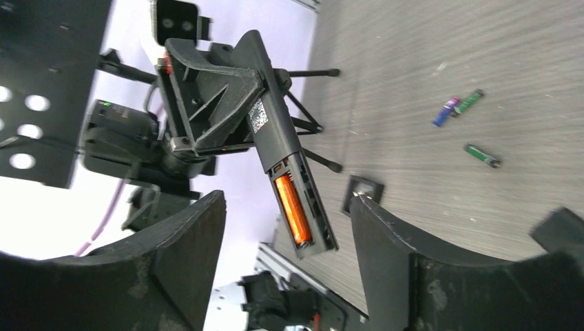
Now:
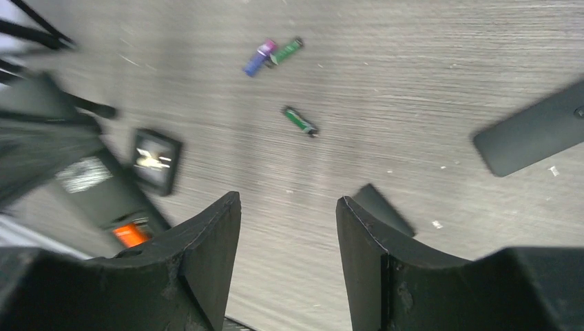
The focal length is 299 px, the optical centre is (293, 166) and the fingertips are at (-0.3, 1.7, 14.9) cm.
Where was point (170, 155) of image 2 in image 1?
[373, 194]
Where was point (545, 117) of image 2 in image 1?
out of view
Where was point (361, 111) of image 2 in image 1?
[545, 138]
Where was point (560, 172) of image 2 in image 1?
out of view
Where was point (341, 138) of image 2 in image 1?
[524, 166]
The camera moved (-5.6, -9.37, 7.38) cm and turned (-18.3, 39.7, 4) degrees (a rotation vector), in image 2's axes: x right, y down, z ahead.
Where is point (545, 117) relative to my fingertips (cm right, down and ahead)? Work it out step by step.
Match in image 1: out of view, so can't triangulate
Depth by eye: about 21.9 cm
Right of the camera: about 18.7 cm
Down from the camera: about -3.6 cm
From the fingertips = (right, down, depth) - fingertips = (18.7, -3.6, 21.9) - (-0.3, 1.7, 14.9) = (19.0, -5.3, 7.0) cm
Would closing now pinch that exact spot? no
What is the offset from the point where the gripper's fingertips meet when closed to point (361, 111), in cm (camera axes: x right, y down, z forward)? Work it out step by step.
Match in image 1: (545, 138)
Lens distortion: small
Corrected for the turn = (545, 138) rotated by (18.3, -39.7, -4) degrees = (297, 44)
Parallax in y = 44 - 111 = -67 px
Pixels from centre = 44 - 166 = -122 px
Depth = (focal length * move down - pixels from centre * move ahead) / parallax = (299 * (-9.37) - (-122) * 7.38) / (-67) = (-2801.63 - (-900.36)) / (-67) = -1901.27 / (-67) = 28.4 cm
Right of the camera = (x - centre x) * depth / focal length = (361 - 293) * 28.4 / 299 = 6.5 cm
Down from the camera = (y - centre y) * depth / focal length = (111 - 166) * 28.4 / 299 = -5.2 cm
From the fingertips = (right, down, depth) - fingertips = (6.5, -5.2, 28.4) - (-0.3, 1.7, 14.9) = (6.8, -6.9, 13.5) cm
Would closing now pinch that exact spot? no
